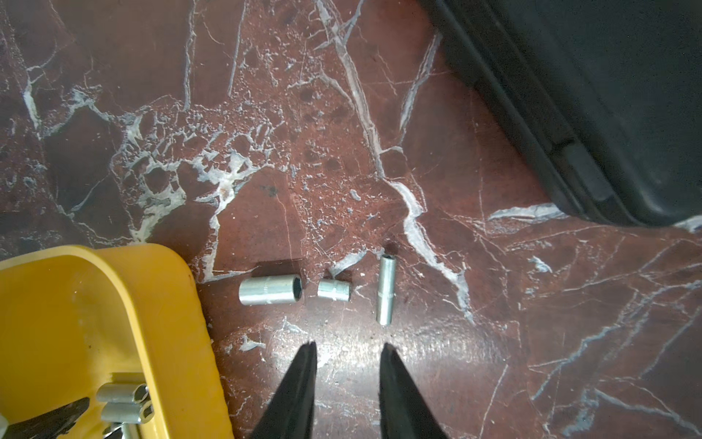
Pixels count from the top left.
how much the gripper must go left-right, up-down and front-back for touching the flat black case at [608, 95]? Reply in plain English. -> The three-part move needed to put the fingertips on the flat black case at [608, 95] is 10.6 centimeters to the right, 8.4 centimeters up and 4.8 centimeters forward.
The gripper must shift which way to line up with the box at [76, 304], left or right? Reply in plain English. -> The side of the gripper that the box at [76, 304] is on is the left.
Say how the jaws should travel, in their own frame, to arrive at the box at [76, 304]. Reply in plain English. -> In the end effector's own frame, reaching the box at [76, 304] takes a move of 26.4 centimeters to the left, 9.3 centimeters down and 11.5 centimeters forward.
